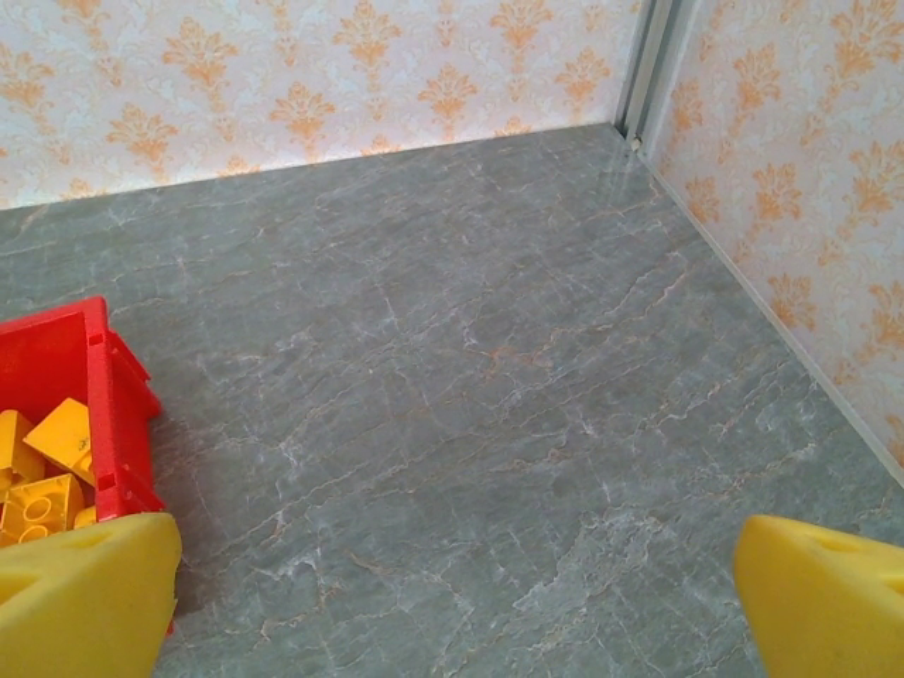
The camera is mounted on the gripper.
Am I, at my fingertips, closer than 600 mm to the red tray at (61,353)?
yep

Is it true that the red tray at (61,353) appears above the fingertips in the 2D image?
yep

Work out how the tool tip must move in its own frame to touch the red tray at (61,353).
left by 229 mm, down by 76 mm and forward by 211 mm

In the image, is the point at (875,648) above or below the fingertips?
below

